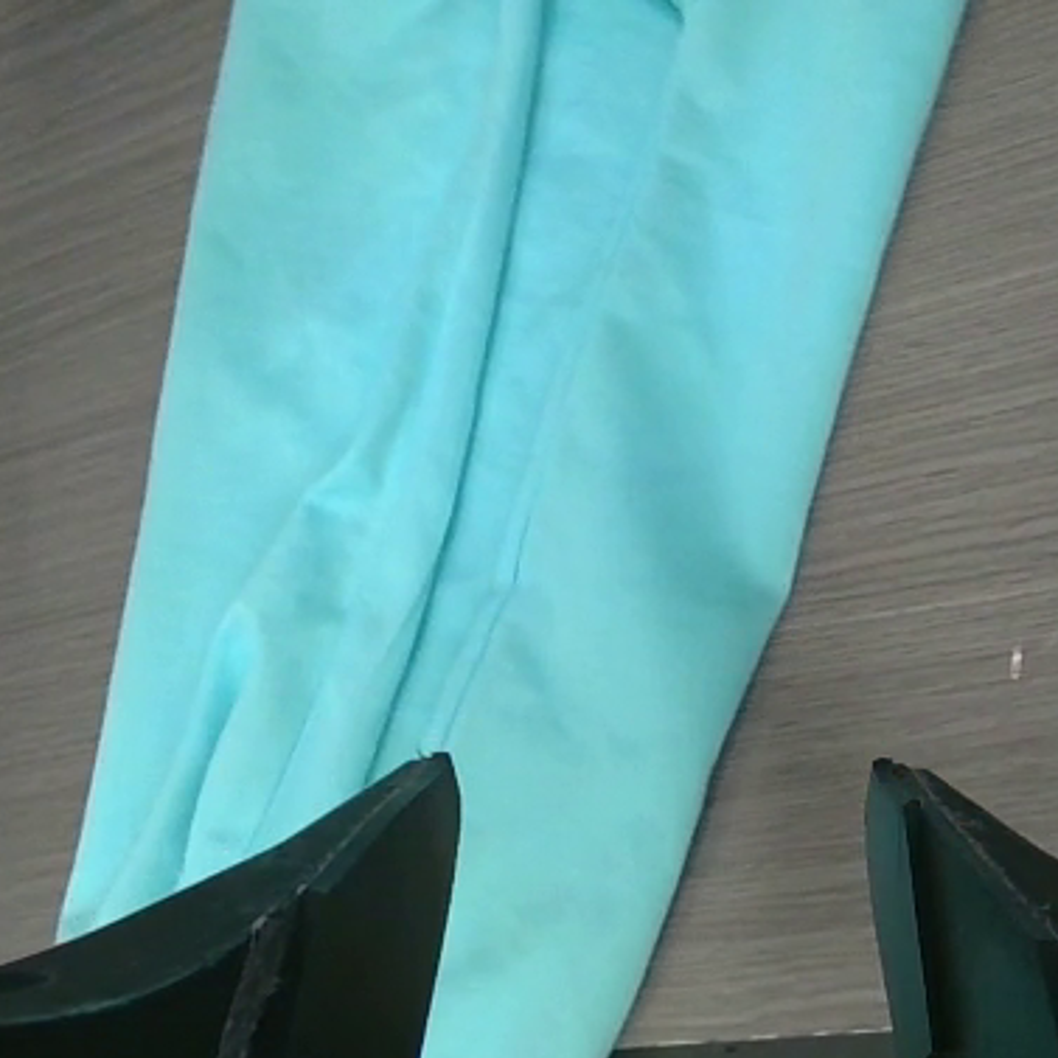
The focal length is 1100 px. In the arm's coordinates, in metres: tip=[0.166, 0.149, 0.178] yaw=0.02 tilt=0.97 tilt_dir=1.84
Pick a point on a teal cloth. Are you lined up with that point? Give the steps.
Teal cloth: pixel (531, 259)
Going straight down, the gripper lands at: (872, 768)
Gap right in the picture ≈ -0.102 m
Gap up in the picture ≈ 0.153 m
Picture right, in the arm's axes = (cos(yaw), sin(yaw)) = (cos(0.02), sin(0.02)) = (1.000, 0.020)
Picture up, in the arm's axes = (-sin(yaw), cos(yaw)) = (-0.020, 1.000)
Move = gap right × picture right + gap up × picture up = -0.102 × (1.000, 0.020) + 0.153 × (-0.020, 1.000) = (-0.105, 0.151) m
New position = tip + move = (0.166, 0.149) + (-0.105, 0.151) = (0.061, 0.300) m
Length of the move = √((-0.105)² + 0.151²) = 0.184 m
Lined up (within 0.02 m)? 0.184 ≥ 0.02, so no
